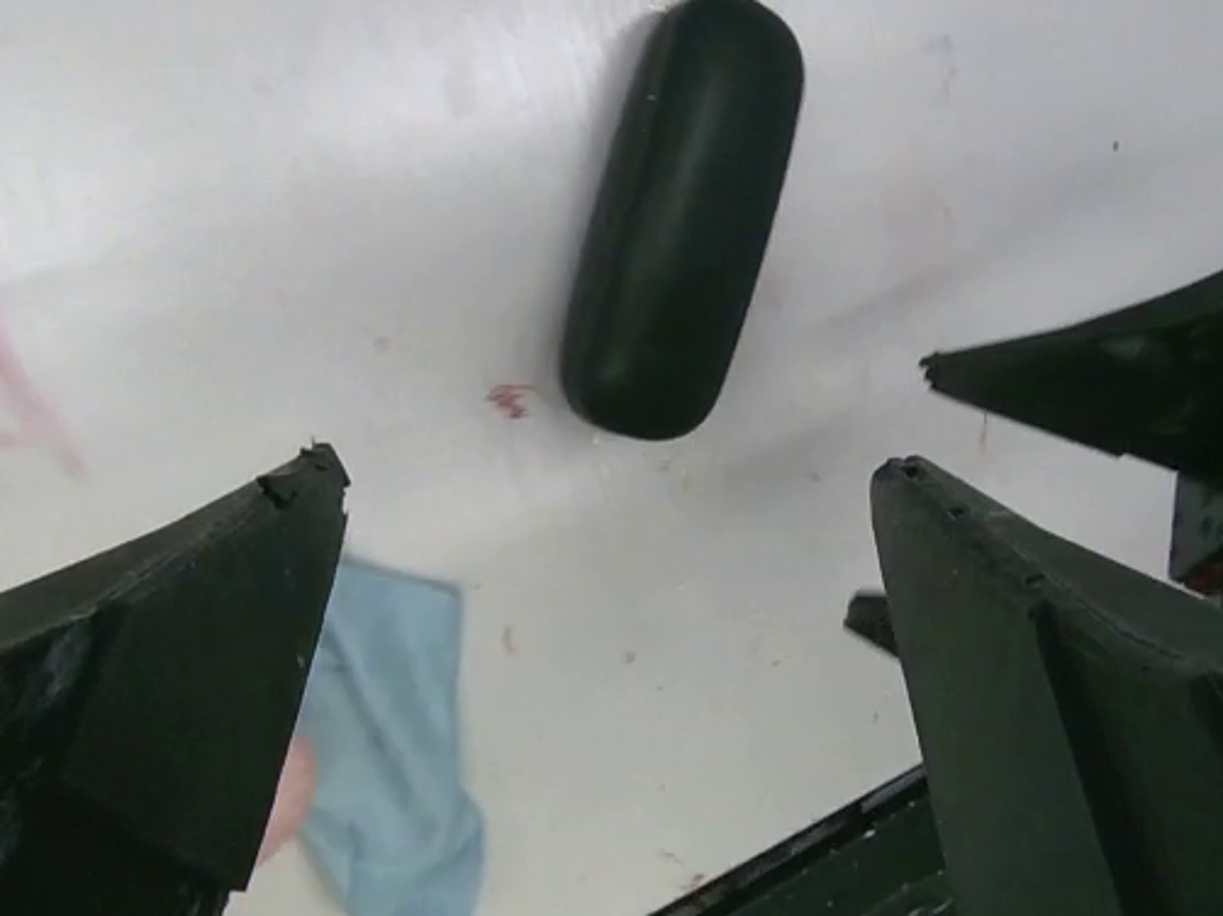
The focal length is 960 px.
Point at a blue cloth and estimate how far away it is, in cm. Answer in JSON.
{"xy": [393, 827], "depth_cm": 33.9}
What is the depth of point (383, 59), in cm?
31.1
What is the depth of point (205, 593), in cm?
10.3
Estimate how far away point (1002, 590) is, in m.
0.098
